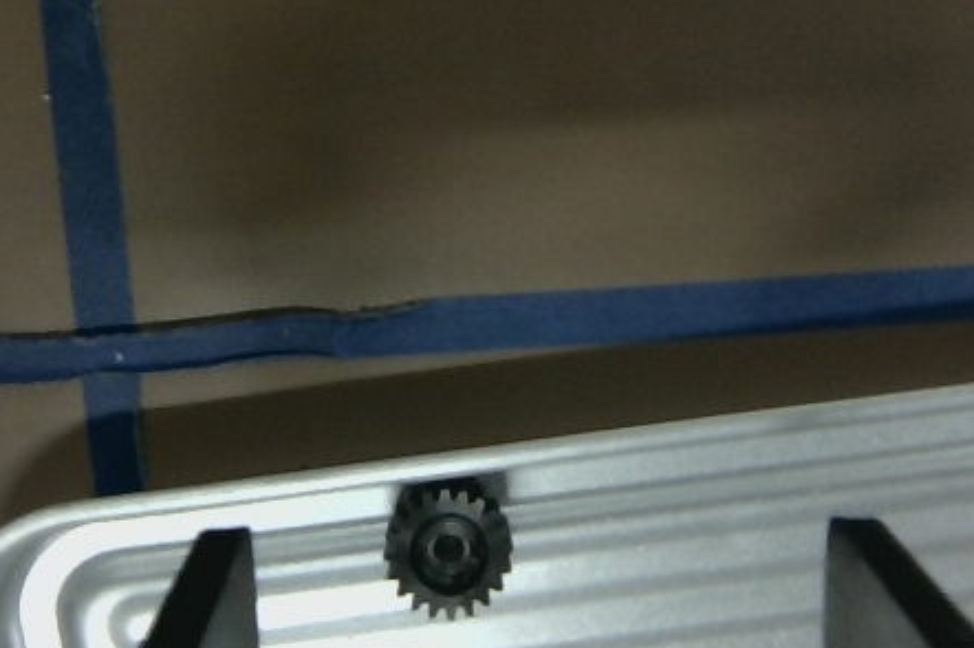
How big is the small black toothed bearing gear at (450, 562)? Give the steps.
Real size ≈ 2.3 cm
Edge pixels: (440, 481), (456, 610)
Apparent size = √((456 − 440)² + (610 − 481)²) = 130 px
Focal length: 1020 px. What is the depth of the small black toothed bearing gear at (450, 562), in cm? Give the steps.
Distance = focal length × real size ÷ apparent size = 1020 × 2.3 ÷ 130 = 18.0 cm
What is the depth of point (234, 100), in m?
0.18
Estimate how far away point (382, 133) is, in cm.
18.0
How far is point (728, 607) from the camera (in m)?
0.19
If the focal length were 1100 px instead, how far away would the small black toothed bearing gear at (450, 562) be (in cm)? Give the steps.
Distance = focal length × real size ÷ apparent size = 1100 × 2.3 ÷ 130 = 19.5 cm
